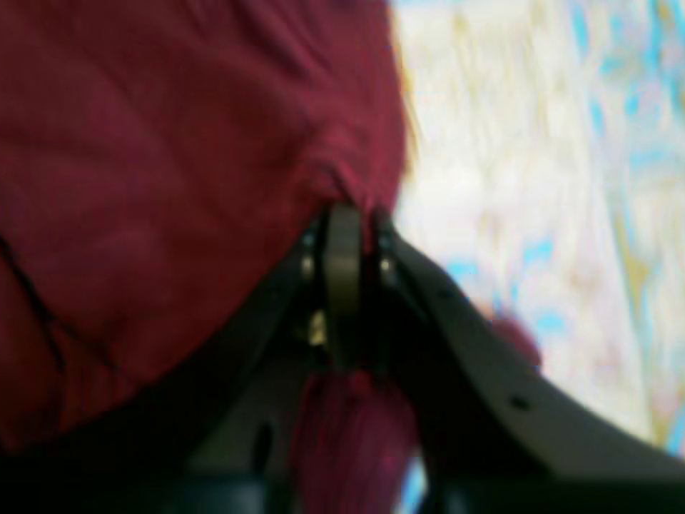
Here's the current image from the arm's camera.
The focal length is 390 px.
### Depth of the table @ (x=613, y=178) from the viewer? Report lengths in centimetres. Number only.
16.1

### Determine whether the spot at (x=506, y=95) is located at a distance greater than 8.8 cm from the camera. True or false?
True.

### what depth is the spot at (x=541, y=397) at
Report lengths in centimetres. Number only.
5.7

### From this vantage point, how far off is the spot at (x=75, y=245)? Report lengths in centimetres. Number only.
13.7

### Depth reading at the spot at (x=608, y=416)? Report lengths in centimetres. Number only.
15.0

